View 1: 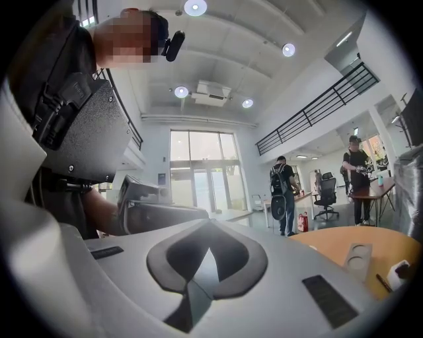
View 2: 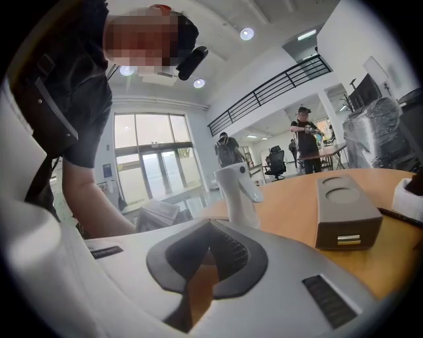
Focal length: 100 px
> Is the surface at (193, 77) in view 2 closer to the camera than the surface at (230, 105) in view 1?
Yes.
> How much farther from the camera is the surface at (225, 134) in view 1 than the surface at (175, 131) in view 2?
0.98 metres.
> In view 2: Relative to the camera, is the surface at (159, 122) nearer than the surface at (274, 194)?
No.
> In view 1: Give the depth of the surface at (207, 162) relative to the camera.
5.90 metres.
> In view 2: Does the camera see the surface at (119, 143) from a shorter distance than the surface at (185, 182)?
Yes.
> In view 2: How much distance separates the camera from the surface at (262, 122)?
4.88 metres.
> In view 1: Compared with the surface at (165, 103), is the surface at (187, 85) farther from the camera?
No.
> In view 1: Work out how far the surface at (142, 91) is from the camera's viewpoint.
3.54 metres.
